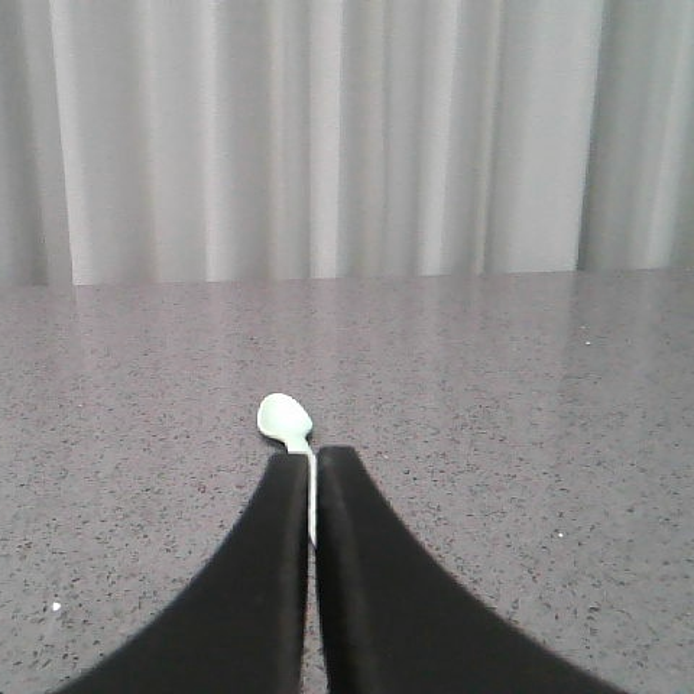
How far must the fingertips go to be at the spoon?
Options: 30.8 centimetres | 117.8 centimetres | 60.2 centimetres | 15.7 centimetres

30.8 centimetres

